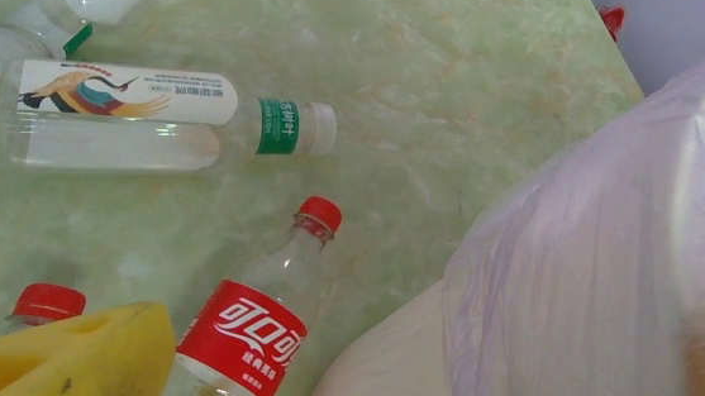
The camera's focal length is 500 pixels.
> Would a sideways shift to the camera's left take the gripper toward or away from the cola bottle located at (x=243, y=339)?
Toward.
> Does the cola bottle located at (x=243, y=339) fall inside the right half of the frame?
No.
